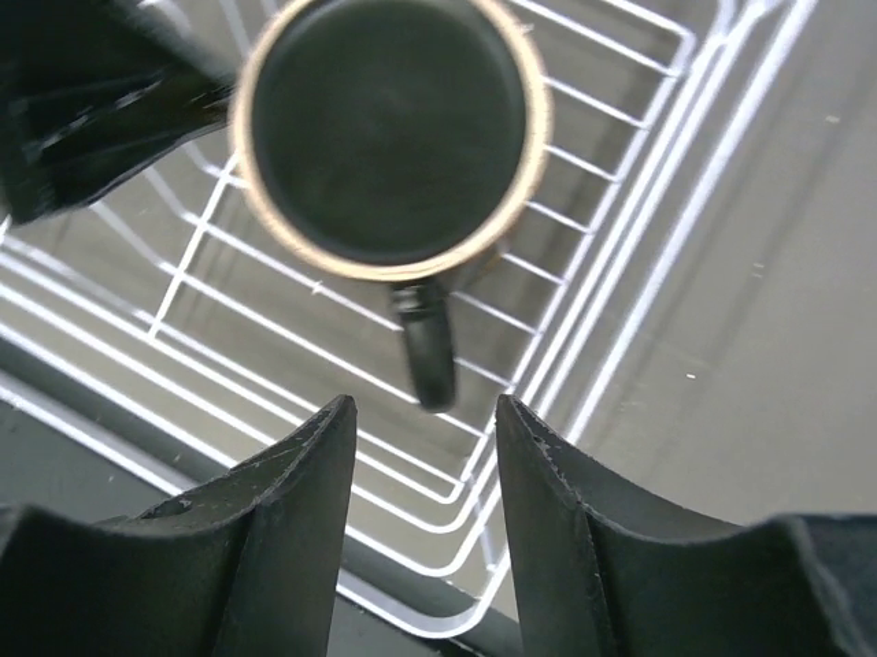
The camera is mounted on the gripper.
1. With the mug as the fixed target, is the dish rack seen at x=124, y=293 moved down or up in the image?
up
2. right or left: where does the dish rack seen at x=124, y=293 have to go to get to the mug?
right
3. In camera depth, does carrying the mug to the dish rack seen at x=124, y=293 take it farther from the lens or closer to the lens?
farther
